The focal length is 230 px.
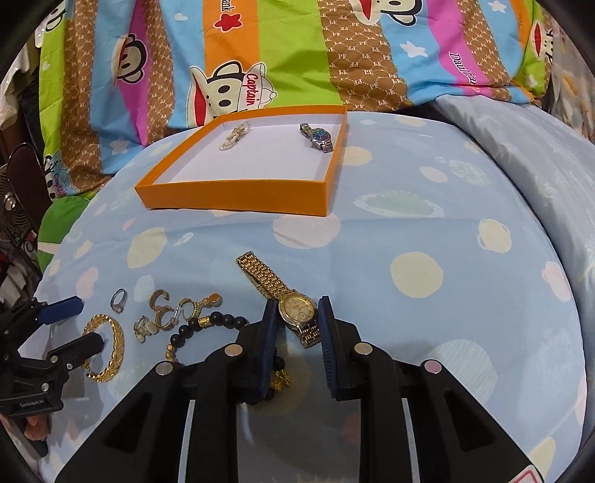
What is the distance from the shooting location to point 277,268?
15.0 cm

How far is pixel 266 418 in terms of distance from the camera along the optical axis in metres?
0.092

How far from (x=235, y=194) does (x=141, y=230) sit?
4.79 inches

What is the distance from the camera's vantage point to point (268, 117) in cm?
31.4

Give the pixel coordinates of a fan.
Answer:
(15,208)

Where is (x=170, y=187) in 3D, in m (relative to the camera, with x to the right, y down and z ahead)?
(-0.121, -0.059, 0.188)

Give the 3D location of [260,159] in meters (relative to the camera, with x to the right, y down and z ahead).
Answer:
(-0.044, -0.104, 0.251)

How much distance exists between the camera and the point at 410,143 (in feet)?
0.797

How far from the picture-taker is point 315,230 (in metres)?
0.167

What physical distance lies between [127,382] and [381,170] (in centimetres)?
28.0

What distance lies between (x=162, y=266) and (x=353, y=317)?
152 mm

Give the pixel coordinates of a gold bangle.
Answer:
(108, 346)

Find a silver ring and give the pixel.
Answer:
(119, 300)

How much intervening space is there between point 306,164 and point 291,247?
11.4 cm

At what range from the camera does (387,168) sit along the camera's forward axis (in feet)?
0.688

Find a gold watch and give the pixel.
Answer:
(298, 307)

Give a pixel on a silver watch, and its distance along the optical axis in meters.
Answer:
(318,138), 0.245 meters

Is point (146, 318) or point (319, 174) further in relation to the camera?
point (319, 174)

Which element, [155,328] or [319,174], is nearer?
[155,328]

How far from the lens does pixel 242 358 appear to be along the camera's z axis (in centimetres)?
7.2

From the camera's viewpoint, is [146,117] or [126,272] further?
[146,117]

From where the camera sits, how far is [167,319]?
0.441 feet

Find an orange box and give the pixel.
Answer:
[238,197]
